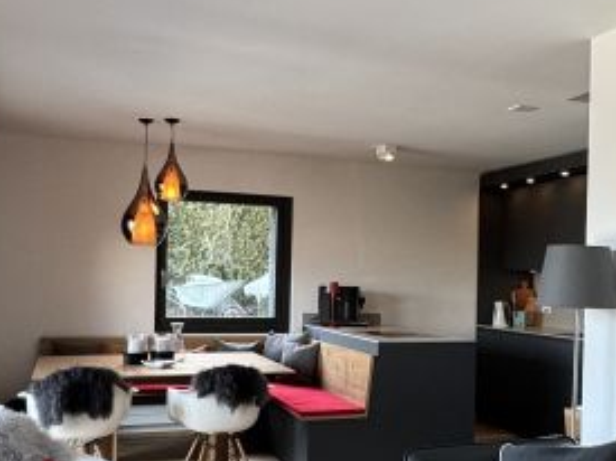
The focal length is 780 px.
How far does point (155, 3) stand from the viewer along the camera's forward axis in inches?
133

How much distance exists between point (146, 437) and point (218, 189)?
2254 mm

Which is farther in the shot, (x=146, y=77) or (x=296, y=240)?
(x=296, y=240)

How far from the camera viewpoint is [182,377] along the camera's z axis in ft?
15.9

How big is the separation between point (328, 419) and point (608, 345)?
218cm

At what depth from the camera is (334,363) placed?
5664 mm

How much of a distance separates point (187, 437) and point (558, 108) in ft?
12.3

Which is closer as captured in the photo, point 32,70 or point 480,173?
point 32,70

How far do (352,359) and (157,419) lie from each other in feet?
5.97

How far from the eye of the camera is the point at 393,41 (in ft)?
12.3

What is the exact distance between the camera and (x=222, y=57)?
4128 millimetres

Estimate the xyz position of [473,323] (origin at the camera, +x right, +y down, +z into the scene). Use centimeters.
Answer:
(171, 96, 782)

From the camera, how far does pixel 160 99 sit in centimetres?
519

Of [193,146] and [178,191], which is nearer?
[178,191]

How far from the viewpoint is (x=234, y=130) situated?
6.15m

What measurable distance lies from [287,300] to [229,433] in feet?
8.39

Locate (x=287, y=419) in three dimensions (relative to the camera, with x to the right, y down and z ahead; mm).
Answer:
(-133, 1330, 5373)

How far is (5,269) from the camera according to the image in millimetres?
6599

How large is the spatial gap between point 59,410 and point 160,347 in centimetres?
133

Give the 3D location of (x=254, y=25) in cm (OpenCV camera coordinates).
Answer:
(-23, -91, 361)

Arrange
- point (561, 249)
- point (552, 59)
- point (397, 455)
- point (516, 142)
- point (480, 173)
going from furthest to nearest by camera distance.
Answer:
1. point (480, 173)
2. point (516, 142)
3. point (397, 455)
4. point (552, 59)
5. point (561, 249)

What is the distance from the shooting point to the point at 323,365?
588cm

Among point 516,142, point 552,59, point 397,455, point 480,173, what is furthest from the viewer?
point 480,173
